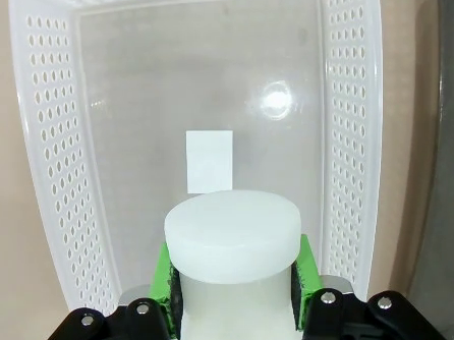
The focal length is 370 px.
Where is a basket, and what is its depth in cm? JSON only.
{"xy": [243, 36], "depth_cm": 25.2}
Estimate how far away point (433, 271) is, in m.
0.311
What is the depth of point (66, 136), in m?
0.241
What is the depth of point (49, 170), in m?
0.215
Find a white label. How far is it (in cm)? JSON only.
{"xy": [210, 148], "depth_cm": 27.5}
